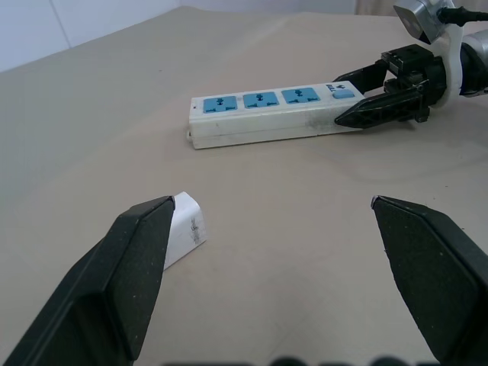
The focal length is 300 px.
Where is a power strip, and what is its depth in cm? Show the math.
Location: (303, 110)
Endpoints: (189, 124), (352, 105)
Apparent size = sqrt((352 - 189)^2 + (124 - 105)^2) = 164 px
Actual size ≈ 15.4 cm
Depth = focal length * actual size / apparent size = 300 * 15.4 / 164 = 28.2 cm
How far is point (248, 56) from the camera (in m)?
0.498
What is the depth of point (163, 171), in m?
0.272
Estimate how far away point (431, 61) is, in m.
0.270
